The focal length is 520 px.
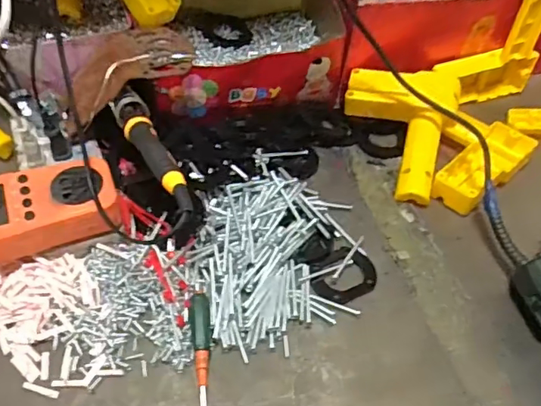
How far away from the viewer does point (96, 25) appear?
0.561m

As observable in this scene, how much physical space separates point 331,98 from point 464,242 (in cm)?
21.3

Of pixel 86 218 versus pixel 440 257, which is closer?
pixel 86 218

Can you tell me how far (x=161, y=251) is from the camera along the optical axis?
1.405 feet

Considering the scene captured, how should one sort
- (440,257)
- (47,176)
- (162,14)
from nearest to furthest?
(47,176) → (440,257) → (162,14)

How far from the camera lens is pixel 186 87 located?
1.702 feet

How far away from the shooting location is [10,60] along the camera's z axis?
0.507 m

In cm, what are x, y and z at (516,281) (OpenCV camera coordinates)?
(20.8, 6.9, 44.7)

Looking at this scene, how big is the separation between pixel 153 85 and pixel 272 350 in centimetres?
27.8

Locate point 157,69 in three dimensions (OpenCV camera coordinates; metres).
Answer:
(-0.104, -0.118, 0.488)

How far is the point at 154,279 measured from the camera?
43.0cm

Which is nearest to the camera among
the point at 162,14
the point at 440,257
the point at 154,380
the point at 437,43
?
the point at 154,380

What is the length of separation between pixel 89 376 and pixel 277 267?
0.177 meters

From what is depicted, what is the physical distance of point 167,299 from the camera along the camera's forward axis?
418 millimetres

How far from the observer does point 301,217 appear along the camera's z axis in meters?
0.480

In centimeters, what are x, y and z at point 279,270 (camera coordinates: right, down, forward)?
(0.7, 6.0, 44.4)

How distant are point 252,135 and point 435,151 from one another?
0.599 ft

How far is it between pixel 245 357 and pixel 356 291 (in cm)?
11.3

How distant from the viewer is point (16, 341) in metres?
0.387

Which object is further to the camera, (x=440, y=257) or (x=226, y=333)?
(x=440, y=257)

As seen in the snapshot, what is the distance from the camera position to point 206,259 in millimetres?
435

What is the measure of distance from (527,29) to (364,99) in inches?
7.53

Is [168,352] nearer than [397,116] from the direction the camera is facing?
Yes
